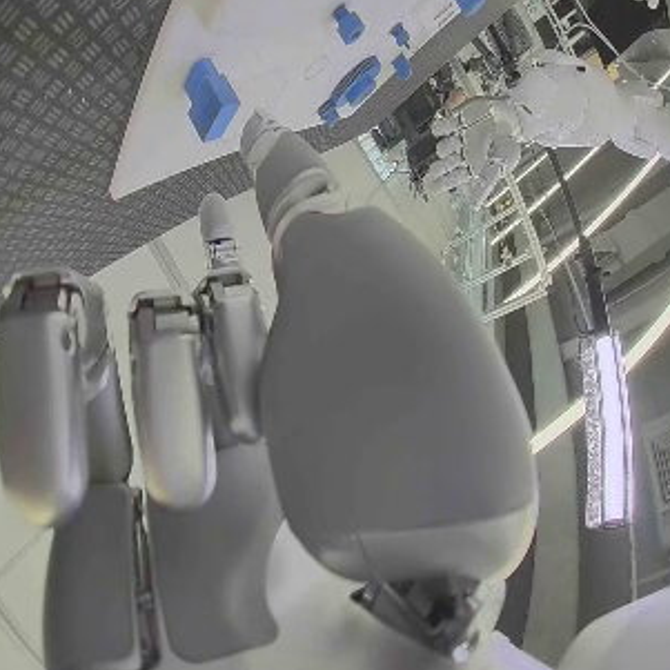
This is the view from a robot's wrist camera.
Estimate the camera's range to the small blue peg near [212, 96]. Give it in centimetres.
Answer: 10.2 centimeters
Need depth of the point at [156, 58] from the camera. Give it in centimetres.
Answer: 8.3 centimeters
How far away from the viewer does the point at [199, 3] sit, in centimetres?
Answer: 6.7 centimeters
Which is farther from the spot the photo was taken from, the point at [110, 7] or the point at [79, 199]?
Answer: the point at [79, 199]
From the camera's point of view, is the point at [54, 183] more than 7 centimeters away?
Answer: yes
